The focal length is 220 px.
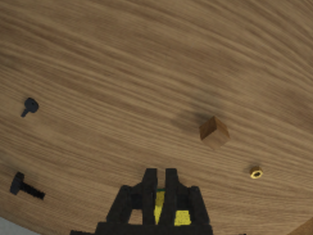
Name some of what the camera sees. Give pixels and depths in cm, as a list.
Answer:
- key [30,107]: 28.8 cm
- bolt [24,186]: 38.5 cm
- cube [214,134]: 26.5 cm

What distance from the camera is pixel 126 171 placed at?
360 millimetres

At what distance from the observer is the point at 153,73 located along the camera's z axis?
251 mm

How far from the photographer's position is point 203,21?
20.9 centimetres

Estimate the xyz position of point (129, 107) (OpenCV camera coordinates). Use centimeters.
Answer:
(-3.3, -1.3, 28.1)

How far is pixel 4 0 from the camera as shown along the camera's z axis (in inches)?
7.85

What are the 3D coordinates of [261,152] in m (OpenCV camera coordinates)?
(0.160, 0.055, 0.318)

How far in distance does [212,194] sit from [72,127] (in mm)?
269

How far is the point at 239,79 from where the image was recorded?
246 mm

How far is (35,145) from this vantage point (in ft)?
1.123

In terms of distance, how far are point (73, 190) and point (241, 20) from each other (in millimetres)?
411

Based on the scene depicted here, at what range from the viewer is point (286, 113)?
27.2 cm

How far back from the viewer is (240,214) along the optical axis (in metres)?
0.443
